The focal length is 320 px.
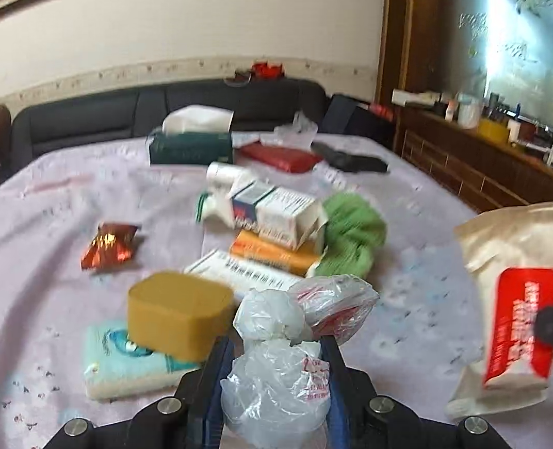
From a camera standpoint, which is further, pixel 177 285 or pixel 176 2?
pixel 176 2

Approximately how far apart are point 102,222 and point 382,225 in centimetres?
31.9

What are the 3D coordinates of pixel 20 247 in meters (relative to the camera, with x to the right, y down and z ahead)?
(-0.309, 0.016, 0.291)

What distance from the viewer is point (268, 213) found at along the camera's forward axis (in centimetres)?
26.4

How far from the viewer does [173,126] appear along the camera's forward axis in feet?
1.760

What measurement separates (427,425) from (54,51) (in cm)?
216.5

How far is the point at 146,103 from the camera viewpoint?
4.642 feet

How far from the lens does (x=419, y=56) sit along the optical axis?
1.228m

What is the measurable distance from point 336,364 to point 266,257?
0.180 metres

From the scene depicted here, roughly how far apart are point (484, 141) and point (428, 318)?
78.8cm

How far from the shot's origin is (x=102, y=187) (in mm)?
444

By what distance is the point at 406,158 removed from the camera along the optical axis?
50.70 inches

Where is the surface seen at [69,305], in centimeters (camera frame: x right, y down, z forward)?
(-17.7, 6.4, 22.2)

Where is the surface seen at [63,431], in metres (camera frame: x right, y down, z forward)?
(-0.057, 0.052, 0.055)

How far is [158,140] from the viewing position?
51.1 cm

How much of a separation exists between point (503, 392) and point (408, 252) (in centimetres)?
21.9

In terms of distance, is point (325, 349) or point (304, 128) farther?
point (304, 128)

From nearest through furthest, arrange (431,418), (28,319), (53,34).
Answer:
(431,418) < (28,319) < (53,34)

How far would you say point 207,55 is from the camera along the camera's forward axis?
156.5 centimetres

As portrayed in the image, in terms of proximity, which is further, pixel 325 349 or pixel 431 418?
pixel 431 418

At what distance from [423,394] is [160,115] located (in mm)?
1565

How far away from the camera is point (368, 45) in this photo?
65.15 inches

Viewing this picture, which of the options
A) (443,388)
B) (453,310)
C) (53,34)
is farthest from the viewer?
(53,34)
